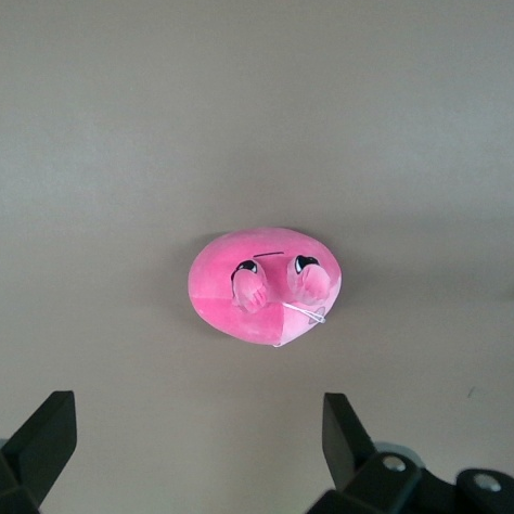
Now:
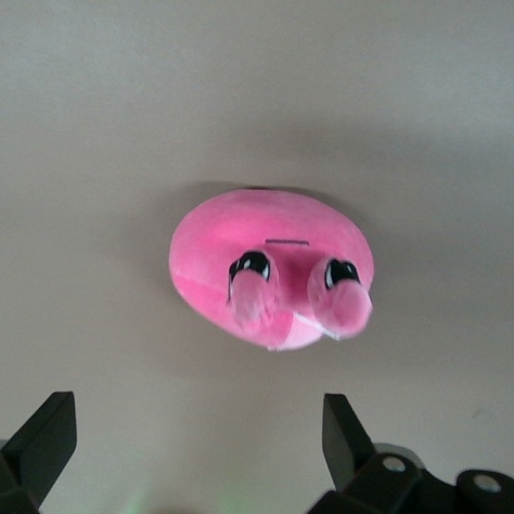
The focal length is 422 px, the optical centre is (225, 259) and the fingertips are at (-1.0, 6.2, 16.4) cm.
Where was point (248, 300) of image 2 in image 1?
[244, 286]
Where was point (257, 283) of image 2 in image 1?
[248, 274]
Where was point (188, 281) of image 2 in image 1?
[204, 299]
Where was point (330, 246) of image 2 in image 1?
[299, 252]
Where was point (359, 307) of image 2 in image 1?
[322, 278]
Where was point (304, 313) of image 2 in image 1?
[290, 302]
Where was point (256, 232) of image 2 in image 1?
[246, 252]
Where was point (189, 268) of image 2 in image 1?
[203, 290]
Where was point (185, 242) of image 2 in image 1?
[198, 272]
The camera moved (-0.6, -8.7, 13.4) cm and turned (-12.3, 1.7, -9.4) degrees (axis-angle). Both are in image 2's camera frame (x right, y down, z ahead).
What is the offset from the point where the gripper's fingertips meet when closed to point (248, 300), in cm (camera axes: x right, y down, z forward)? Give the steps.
Match in image 1: (244, 286)
Lens distortion: small
Corrected for the turn = (244, 286) rotated by (12.3, -1.7, 9.4) degrees = (234, 197)
Disparity in y = 197 - 300 = -103 px
Pixels from centre = 197 - 259 = -62 px
Depth = (focal length × move down - pixels from centre × move ahead) / disparity = (422 × (-8.7) - (-62) × 13.4) / (-103) = (-3671.4 - (-830.8)) / (-103) = -2840.6 / (-103) = 27.6 cm
Right of the camera = (x - centre x) × depth / focal length = (248 - 225) × 27.6 / 422 = 1.5 cm
Down from the camera = (y - centre y) × depth / focal length = (300 - 259) × 27.6 / 422 = 2.7 cm
From the fingertips = (right, down, depth) - fingertips = (1.5, 2.7, 27.6) - (-1.0, 6.2, 16.4) = (2.5, -3.5, 11.2) cm
Between the fingers? no
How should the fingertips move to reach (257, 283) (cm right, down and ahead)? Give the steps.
Match in image 1: (248, 274)
Lens distortion: small
Corrected for the turn = (248, 274) rotated by (12.3, -1.7, 9.4) degrees = (240, 186)
Disparity in y = 186 - 283 = -97 px
Pixels from centre = 186 - 259 = -73 px
Depth = (focal length × move down - pixels from centre × move ahead) / disparity = (422 × (-8.7) - (-73) × 13.4) / (-97) = (-3671.4 - (-978.2)) / (-97) = -2693.2 / (-97) = 27.8 cm
Right of the camera = (x - centre x) × depth / focal length = (257 - 225) × 27.8 / 422 = 2.1 cm
Down from the camera = (y - centre y) × depth / focal length = (283 - 259) × 27.8 / 422 = 1.6 cm
From the fingertips = (right, down, depth) - fingertips = (2.1, 1.6, 27.8) - (-1.0, 6.2, 16.4) = (3.1, -4.6, 11.4) cm
Between the fingers? no
